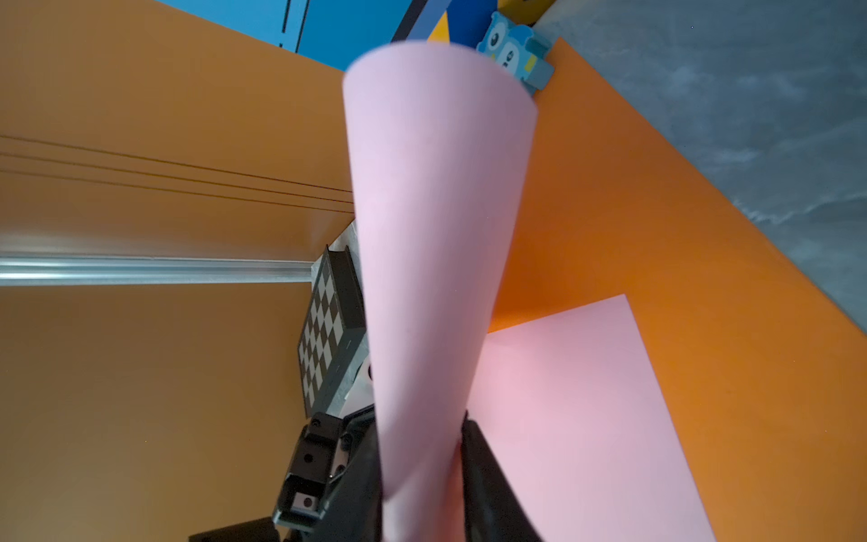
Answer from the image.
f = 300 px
For the fingers to line up with the orange sheet at x=757, y=351, the hand should shift 0.14m right.
The straight-line distance between the gripper tips and the pink sheet at x=567, y=403 is 0.14m.
Only counting the approach direction, the orange sheet at x=757, y=351 is forward of the fingertip plane by 0.04m.
